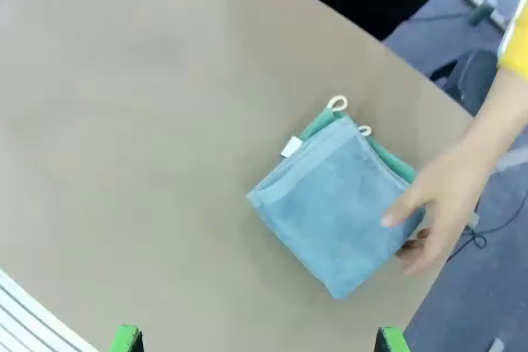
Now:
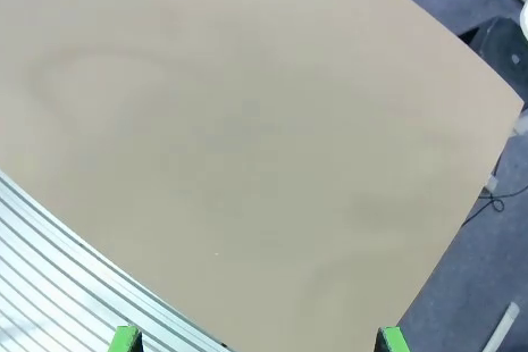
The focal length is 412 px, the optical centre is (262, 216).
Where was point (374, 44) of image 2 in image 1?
[339, 95]
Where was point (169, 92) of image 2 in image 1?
[123, 153]
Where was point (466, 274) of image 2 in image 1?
[448, 312]
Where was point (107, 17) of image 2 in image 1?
[62, 72]
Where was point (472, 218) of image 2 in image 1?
[454, 256]
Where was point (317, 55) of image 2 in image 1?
[278, 109]
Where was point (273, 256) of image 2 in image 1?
[232, 323]
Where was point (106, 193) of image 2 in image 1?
[61, 258]
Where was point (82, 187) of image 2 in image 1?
[38, 252]
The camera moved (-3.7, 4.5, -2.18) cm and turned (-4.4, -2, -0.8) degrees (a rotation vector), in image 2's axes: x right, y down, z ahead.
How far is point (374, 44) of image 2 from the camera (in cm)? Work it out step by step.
In image 1: (339, 95)
Lens distortion: too large to triangulate
Depth: about 56.9 cm
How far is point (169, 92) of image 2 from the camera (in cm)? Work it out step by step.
In image 1: (123, 153)
Lens distortion: too large to triangulate
Depth: about 54.7 cm
